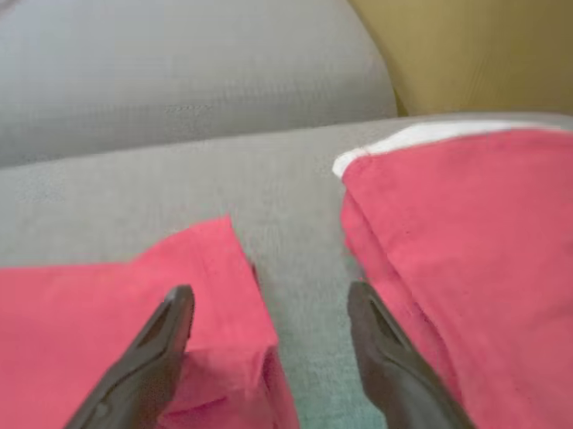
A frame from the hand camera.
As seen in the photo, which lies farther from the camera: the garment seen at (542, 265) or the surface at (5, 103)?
surface at (5, 103)
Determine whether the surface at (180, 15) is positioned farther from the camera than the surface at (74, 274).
Yep
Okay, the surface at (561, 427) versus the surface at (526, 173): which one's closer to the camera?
surface at (561, 427)
